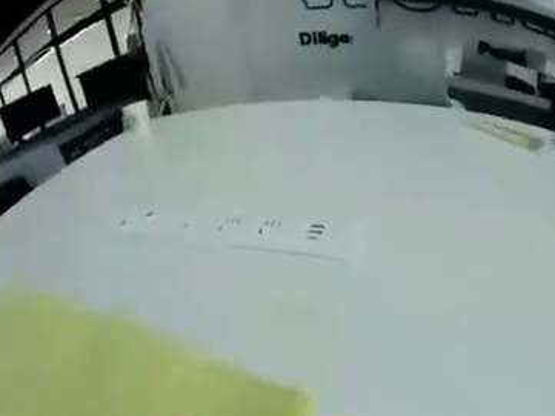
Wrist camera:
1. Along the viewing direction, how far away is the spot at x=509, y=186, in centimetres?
34.8
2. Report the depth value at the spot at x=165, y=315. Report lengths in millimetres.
228
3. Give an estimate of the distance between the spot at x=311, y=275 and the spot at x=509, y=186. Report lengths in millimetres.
308
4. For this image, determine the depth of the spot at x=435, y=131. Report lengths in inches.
21.4
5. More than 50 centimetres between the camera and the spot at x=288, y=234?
No.
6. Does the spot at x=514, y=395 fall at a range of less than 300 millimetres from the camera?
Yes.
